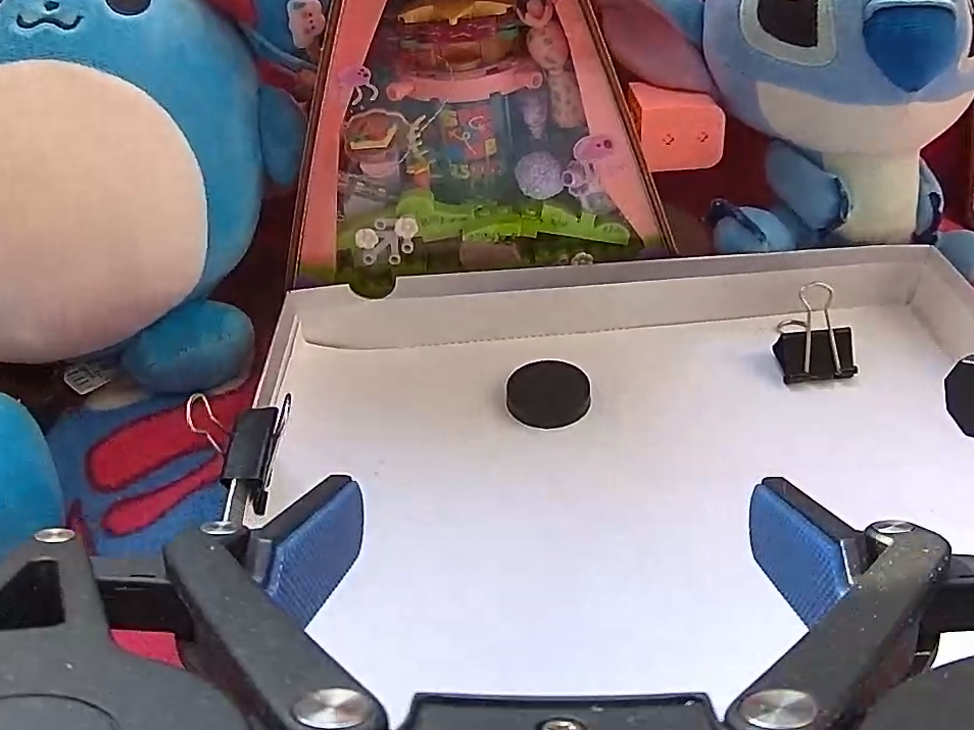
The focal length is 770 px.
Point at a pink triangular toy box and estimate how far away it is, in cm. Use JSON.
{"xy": [463, 90], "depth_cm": 30.0}
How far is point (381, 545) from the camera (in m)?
0.245
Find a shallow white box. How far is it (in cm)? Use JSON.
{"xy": [587, 302], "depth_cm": 33.2}
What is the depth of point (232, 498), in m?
0.223
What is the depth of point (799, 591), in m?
0.115
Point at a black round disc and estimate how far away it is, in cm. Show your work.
Position in the image: (548, 394)
Endpoints: (505, 395), (591, 395)
Size in pixels = 591 - 505 = 86 px
True size ~ 3.4 cm
Distance = focal length * true size / size in pixels = 770 * 3.4 / 86 = 30.4 cm
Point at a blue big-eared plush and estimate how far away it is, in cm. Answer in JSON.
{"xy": [853, 79], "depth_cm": 29.5}
